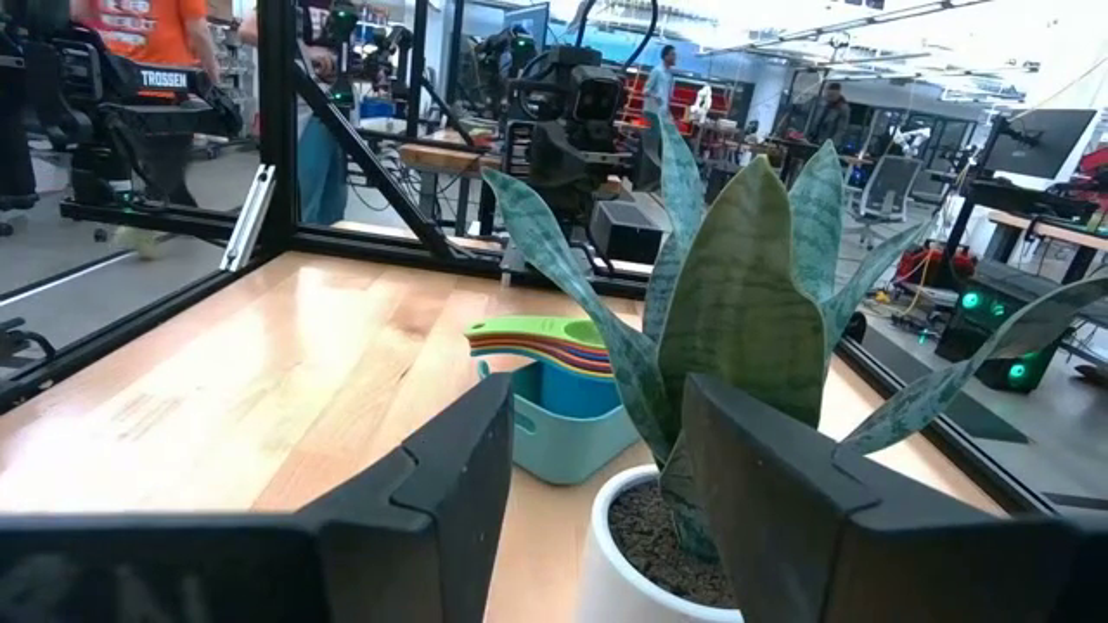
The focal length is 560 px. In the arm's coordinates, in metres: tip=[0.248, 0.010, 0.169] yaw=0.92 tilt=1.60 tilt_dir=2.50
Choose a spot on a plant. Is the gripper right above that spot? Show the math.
Plant: at (748, 312)
Spot straight below the gripper: below the image
Error right in the image ≈ 0.038 m
Error up in the image ≈ 0.038 m
Image right, in the arm's axes = (cos(yaw), sin(yaw)) = (cos(0.92), sin(0.92)) = (0.606, 0.796)
Image up, in the arm's axes = (-sin(yaw), cos(yaw)) = (-0.796, 0.606)
Move = error right × image right + error up × image up = 0.038 × (0.606, 0.796) + 0.038 × (-0.796, 0.606) = (-0.007, 0.053) m
New position = tip + move = (0.248, 0.010) + (-0.007, 0.053) = (0.241, 0.063) m
Distance to move = √((-0.007)² + 0.053²) = 0.053 m
Lined up (within 0.02 m)? 0.053 ≥ 0.02, so no
